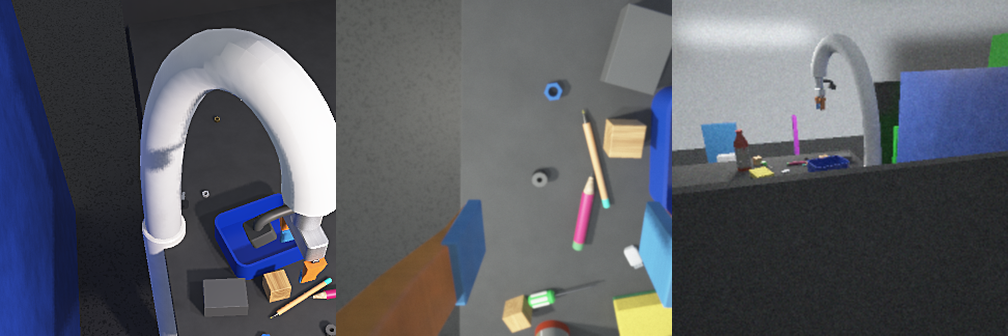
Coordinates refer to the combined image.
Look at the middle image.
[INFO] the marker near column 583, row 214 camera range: 37 cm
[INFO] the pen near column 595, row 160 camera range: 34 cm
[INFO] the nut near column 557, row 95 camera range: 32 cm
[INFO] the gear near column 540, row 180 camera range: 37 cm
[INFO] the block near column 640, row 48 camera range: 26 cm
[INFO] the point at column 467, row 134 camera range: 37 cm
